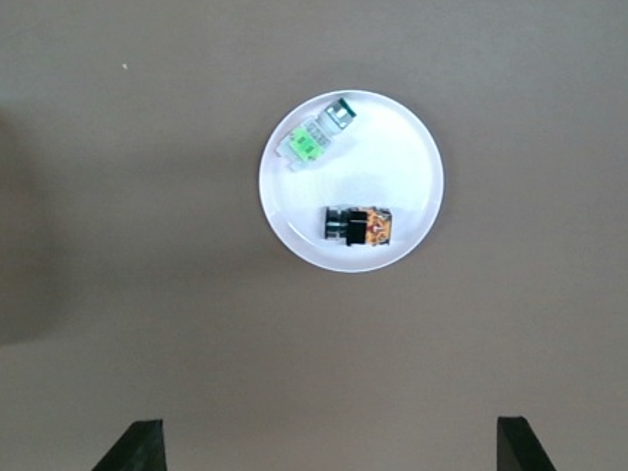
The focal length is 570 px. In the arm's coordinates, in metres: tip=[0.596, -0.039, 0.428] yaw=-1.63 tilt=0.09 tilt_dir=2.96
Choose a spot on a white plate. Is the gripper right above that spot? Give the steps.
White plate: at (407, 148)
Where the gripper would land: (357, 195)
Offset right in the picture: about 0.051 m
Offset up in the picture: about 0.048 m
Picture right, in the arm's axes = (cos(yaw), sin(yaw)) = (cos(-1.63), sin(-1.63)) = (-0.059, -0.998)
Picture up, in the arm's axes = (-sin(yaw), cos(yaw)) = (0.998, -0.059)
Move = offset right * picture right + offset up * picture up = 0.051 * (-0.059, -0.998) + 0.048 * (0.998, -0.059) = (0.045, -0.054) m
Target = tip + move = (0.596, -0.039) + (0.045, -0.054) = (0.641, -0.093) m
Length of the move = sqrt(0.045^2 + (-0.054)^2) = 0.070 m
Lined up (within 0.02 m)? 0.070 >= 0.02, so no
